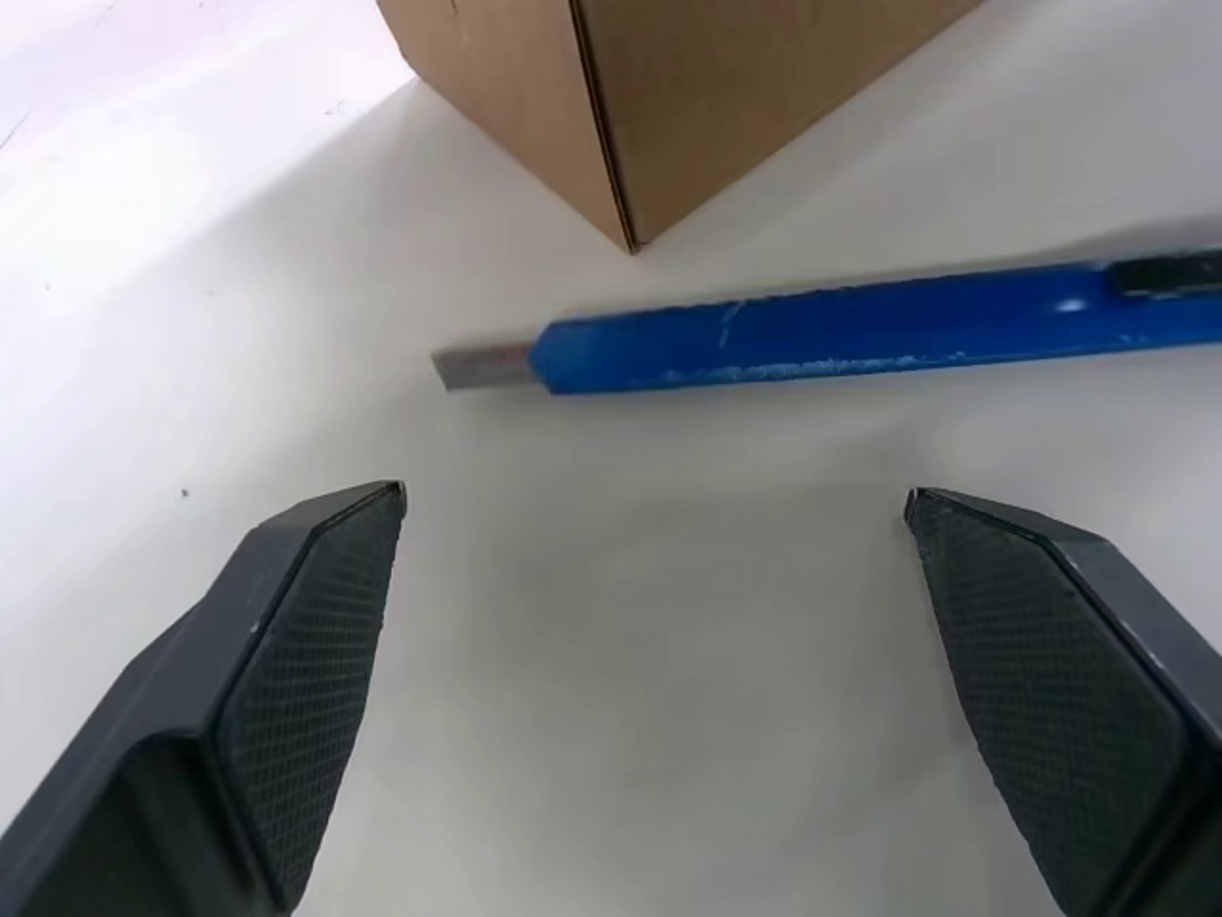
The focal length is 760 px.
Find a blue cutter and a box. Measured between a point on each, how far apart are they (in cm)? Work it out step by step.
Blue cutter: pixel (1072, 310), depth ≈ 10.0 cm
Box: pixel (638, 104), depth ≈ 10.8 cm
Gap in the image plane ≈ 6.6 cm
Depth gap = 10.8 − 10.0 = 0.8 cm
Total distance = √(gap in the image plane² + depth gap²) = √(6.6² + 0.8²) = 6.6 cm
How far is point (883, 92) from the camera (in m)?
0.14
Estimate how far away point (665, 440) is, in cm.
11.3
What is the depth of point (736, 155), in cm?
12.9
